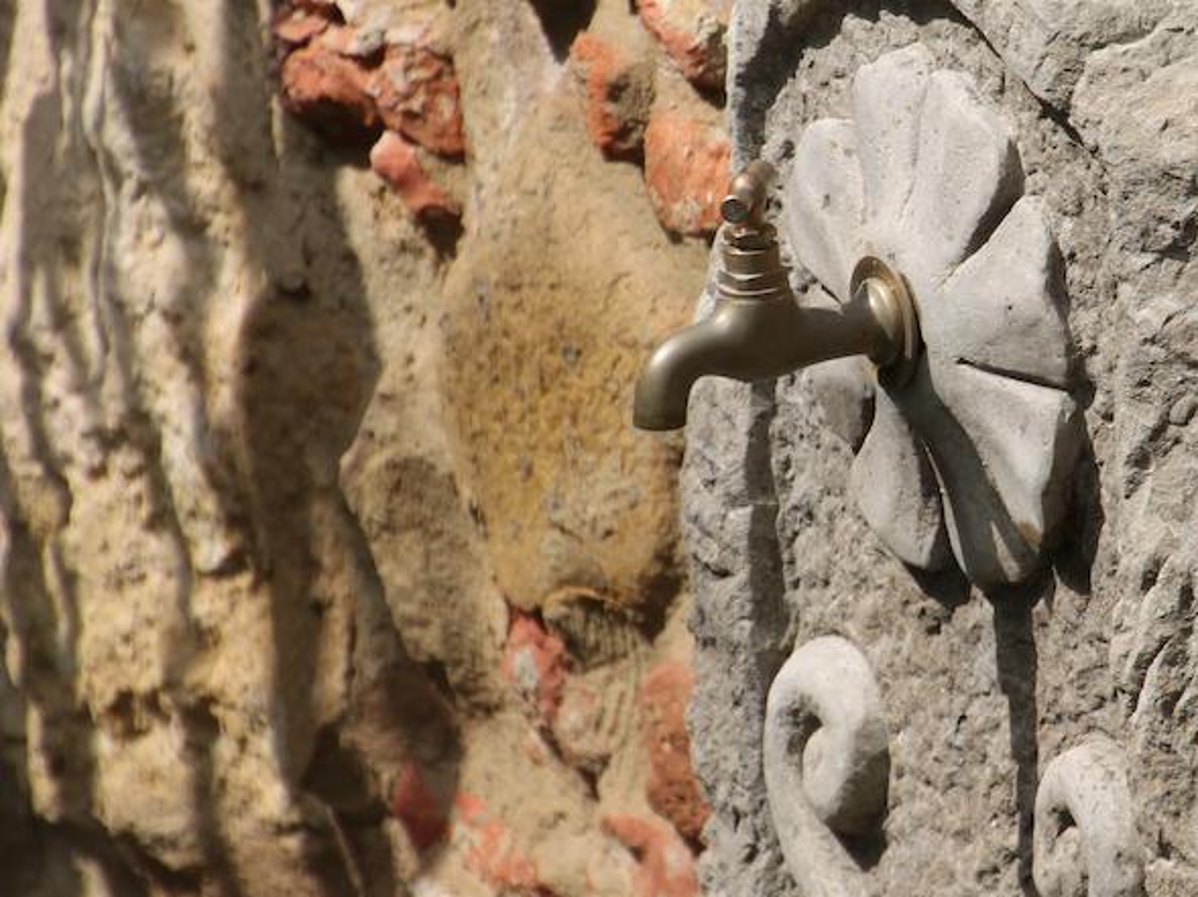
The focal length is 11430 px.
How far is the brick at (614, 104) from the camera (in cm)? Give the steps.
Edges: (595, 33), (632, 160)
Actual size: about 5.4 cm
Size in pixels = sqrt((632 - 595)^2 + (160 - 33)^2) = 132 px
Depth = focal length * actual size / size in pixels = 11430 * 5.4 / 132 = 467.6 cm
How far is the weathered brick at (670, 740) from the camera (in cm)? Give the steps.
Edges: (666, 660), (690, 844)
Actual size: about 7.5 cm
Size in pixels = sqrt((690 - 666)^2 + (844 - 660)^2) = 186 px
Depth = focal length * actual size / size in pixels = 11430 * 7.5 / 186 = 460.9 cm
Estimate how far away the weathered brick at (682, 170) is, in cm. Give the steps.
Edges: (687, 104), (687, 238)
Actual size: about 5.3 cm
Size in pixels = 238 - 104 = 134 px
Depth = focal length * actual size / size in pixels = 11430 * 5.3 / 134 = 452.1 cm
